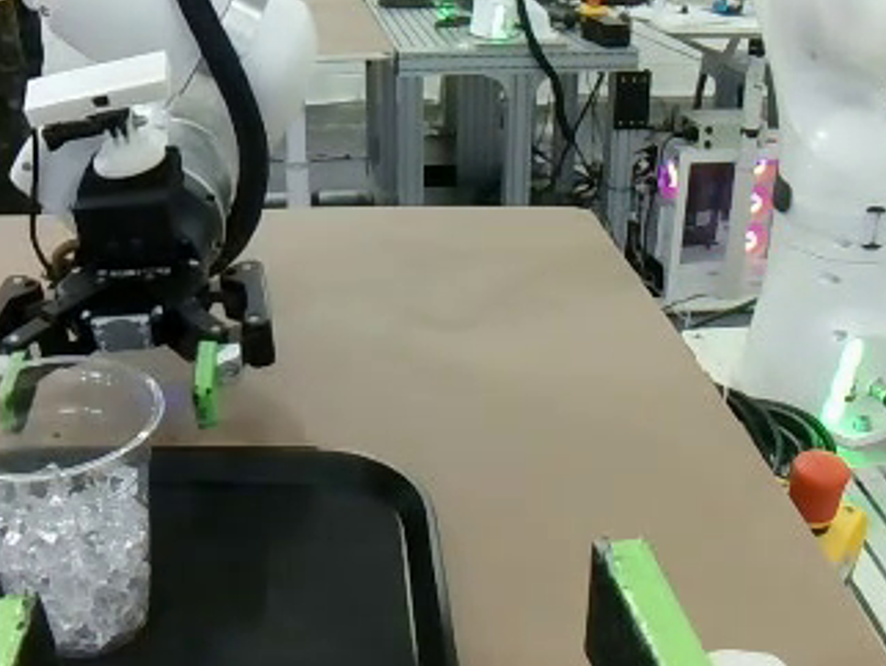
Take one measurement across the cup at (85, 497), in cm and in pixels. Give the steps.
Physical size ≈ 12.5 cm
Edges: (22, 363), (143, 620)
Size in pixels = √((143 - 22)² + (620 - 363)²) = 284 px
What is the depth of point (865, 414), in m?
0.70
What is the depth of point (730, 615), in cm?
40.6
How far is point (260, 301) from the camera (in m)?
0.49
